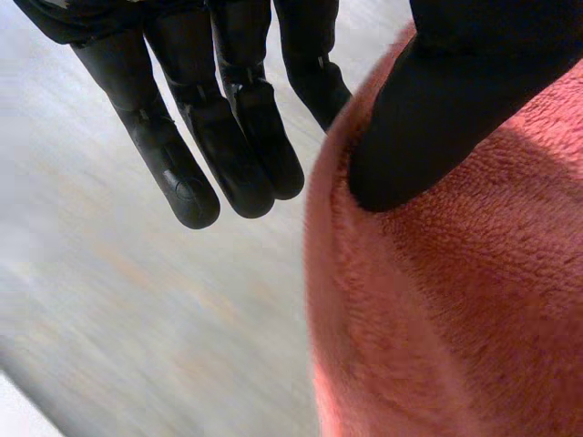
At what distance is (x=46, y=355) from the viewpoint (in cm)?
52.4

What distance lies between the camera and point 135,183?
57.5 cm

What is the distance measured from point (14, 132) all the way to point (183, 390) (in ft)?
1.717

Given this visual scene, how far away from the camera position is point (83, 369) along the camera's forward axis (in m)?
0.516

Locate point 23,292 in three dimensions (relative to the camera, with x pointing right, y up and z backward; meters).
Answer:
(-0.416, -0.110, -0.548)

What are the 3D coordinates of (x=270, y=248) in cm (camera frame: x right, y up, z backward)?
(-3.4, -4.0, -53.8)

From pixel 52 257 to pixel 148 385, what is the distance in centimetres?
25.4

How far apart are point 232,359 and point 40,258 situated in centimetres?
34.5

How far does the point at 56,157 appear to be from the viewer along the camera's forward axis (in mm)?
596

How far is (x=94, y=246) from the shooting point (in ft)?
1.827

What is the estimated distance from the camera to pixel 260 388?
1.624 ft

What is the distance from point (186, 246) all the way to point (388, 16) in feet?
1.701

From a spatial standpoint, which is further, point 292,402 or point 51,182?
point 51,182

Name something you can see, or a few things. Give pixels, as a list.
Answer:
- towel (455,310)

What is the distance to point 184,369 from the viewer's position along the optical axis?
19.97 inches

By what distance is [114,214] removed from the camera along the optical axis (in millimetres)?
566
